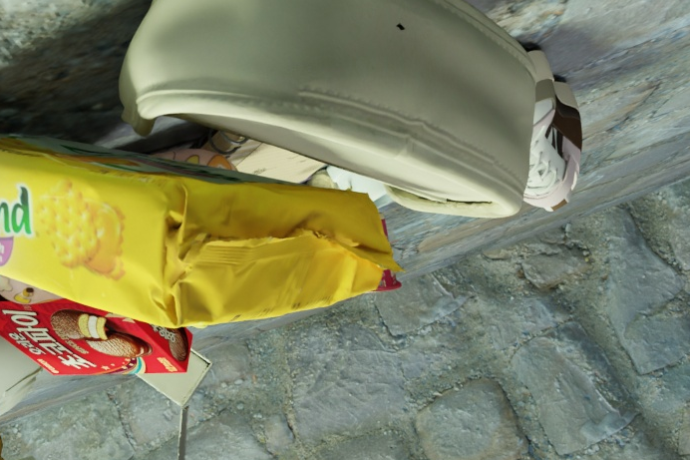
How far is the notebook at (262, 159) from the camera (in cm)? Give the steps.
Opposite edges: (203, 142), (312, 176)
True span: about 8.8 cm
Apparent span = sqrt((312 - 203)^2 + (176 - 142)^2) = 114 px
Focal length: about 910 px
Distance from the camera = focal length * true span / apparent span = 910 * 8.8 / 114 = 70.2 cm
